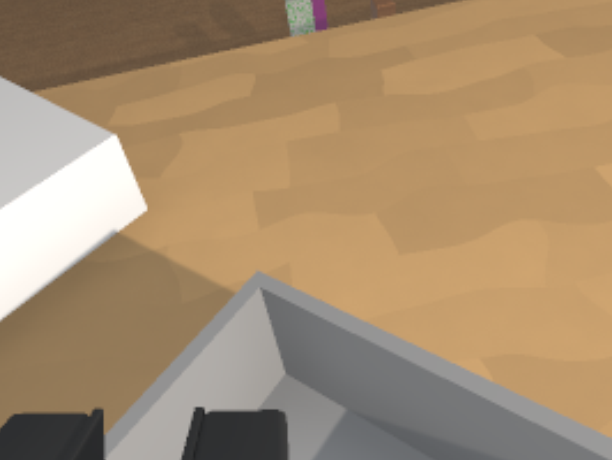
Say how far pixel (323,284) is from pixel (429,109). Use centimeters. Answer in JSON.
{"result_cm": 19.4}
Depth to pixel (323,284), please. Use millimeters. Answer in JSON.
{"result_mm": 369}
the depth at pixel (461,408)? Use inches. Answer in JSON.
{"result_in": 9.4}
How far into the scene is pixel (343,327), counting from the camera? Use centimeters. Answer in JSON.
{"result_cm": 25.4}
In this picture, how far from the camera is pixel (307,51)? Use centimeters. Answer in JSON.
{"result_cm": 58.4}
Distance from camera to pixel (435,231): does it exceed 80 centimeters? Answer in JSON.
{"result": false}
